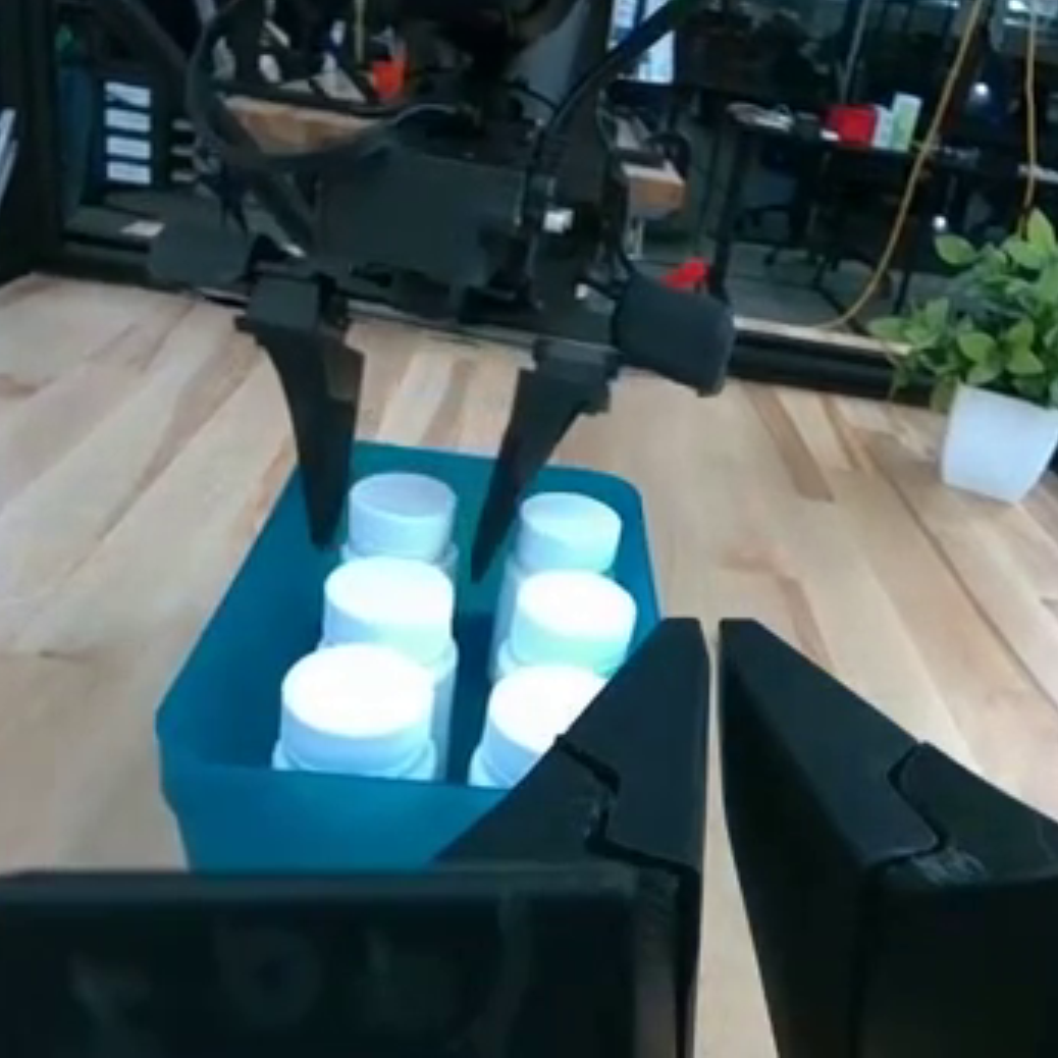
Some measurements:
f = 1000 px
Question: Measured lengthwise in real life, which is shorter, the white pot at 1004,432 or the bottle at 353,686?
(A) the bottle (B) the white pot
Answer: (A) the bottle

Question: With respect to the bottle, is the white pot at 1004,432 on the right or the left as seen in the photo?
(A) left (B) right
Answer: (B) right

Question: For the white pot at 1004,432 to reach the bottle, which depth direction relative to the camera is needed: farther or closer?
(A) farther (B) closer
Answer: (B) closer

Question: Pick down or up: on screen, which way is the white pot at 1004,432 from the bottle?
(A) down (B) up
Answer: (B) up

